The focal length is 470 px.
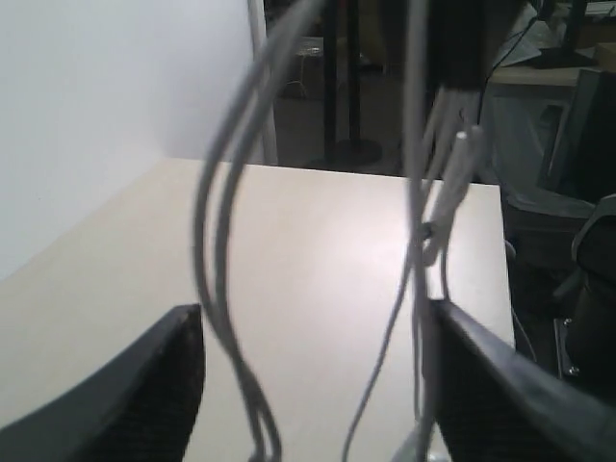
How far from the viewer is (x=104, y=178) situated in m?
0.89

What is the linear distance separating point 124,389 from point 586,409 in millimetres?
71

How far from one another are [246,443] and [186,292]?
25.5 centimetres

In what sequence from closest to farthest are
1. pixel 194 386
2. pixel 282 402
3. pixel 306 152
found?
pixel 194 386
pixel 282 402
pixel 306 152

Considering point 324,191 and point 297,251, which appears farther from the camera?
point 324,191

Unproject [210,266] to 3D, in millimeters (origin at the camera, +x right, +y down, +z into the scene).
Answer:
(-147, 87, 723)

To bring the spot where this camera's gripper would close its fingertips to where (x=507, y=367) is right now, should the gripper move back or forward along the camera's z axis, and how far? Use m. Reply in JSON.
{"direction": "back", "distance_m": 0.036}

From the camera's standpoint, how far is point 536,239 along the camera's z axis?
2.00 metres

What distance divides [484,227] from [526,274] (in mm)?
1212

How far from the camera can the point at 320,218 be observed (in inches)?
31.87

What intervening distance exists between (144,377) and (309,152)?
9.351 ft

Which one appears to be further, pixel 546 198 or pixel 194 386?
pixel 546 198

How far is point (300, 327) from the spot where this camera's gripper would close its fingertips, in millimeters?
480

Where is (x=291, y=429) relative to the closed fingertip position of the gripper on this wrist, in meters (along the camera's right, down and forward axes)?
(-0.017, 0.184, 0.347)

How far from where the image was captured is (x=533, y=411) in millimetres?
69

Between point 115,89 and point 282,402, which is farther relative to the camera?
point 115,89

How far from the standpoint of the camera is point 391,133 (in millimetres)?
3118

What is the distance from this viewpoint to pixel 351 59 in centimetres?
263.7

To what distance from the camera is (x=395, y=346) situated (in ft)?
1.81

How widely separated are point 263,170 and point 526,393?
931 millimetres

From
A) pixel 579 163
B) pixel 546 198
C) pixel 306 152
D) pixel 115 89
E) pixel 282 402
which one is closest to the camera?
pixel 282 402

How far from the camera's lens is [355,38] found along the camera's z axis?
2588mm

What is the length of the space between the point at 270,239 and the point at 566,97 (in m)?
1.39

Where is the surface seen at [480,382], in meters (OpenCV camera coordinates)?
(0.031, 0.031, 0.085)

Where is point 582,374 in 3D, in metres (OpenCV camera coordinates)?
(0.268, 0.161, 0.464)

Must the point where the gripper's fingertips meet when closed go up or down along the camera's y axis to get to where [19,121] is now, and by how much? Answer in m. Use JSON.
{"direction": "up", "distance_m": 0.159}

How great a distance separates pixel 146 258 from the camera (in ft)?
2.42
